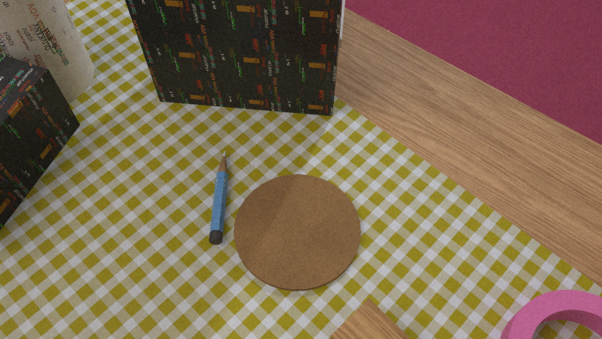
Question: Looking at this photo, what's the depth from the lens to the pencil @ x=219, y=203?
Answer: 452 millimeters

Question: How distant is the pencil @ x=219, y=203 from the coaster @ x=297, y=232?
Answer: 69 millimeters

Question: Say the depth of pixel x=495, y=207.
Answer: 464 millimeters

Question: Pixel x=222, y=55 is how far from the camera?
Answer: 459 millimeters

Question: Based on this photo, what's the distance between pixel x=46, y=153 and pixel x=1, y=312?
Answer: 136 millimeters

